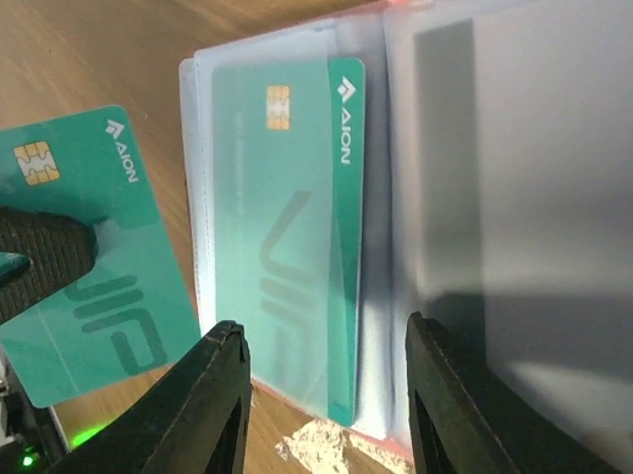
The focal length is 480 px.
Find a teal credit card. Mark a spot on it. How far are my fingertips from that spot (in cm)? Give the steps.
Where the fingertips would meet: at (328, 347), depth ≈ 9.6 cm
Teal credit card: at (287, 119), depth ≈ 11.6 cm
Ahead = object depth - fingertip depth = 11.6 - 9.6 = 2.0 cm
Right of the fingertips ≈ -1.0 cm
Down from the fingertips ≈ -4.8 cm
Distance = √(ahead² + right² + down²) = √(2.0² + (-1.0)² + (-4.8)²) = 5.3 cm
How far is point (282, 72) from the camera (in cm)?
11.6
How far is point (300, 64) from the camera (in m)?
0.111
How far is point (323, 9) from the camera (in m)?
0.121
